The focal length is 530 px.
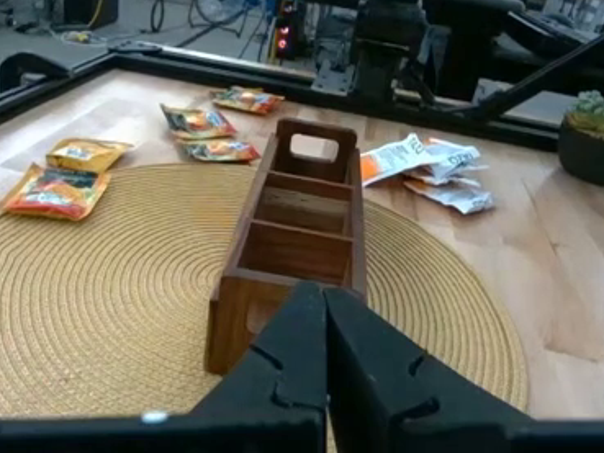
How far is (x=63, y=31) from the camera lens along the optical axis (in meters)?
3.513

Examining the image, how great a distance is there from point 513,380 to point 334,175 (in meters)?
0.212

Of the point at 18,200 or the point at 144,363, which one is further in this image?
the point at 18,200

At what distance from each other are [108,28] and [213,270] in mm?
3681

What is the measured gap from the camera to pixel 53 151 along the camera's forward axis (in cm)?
46.1

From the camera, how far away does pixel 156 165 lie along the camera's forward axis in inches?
19.15

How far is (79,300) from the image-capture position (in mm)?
312

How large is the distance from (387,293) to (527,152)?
1.402ft

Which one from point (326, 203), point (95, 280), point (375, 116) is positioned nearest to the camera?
point (95, 280)

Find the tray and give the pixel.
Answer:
[300, 228]

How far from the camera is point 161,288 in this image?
0.335 m

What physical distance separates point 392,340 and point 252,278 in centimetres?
17.7

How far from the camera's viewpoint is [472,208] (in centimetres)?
51.2

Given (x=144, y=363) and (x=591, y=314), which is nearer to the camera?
(x=144, y=363)

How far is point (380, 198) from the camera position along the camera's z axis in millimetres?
512

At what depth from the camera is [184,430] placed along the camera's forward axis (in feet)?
0.117

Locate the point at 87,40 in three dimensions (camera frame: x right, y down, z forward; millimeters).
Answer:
(-1405, -1222, 3372)

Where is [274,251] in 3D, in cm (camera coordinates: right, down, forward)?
(-1.8, 1.5, 33.2)
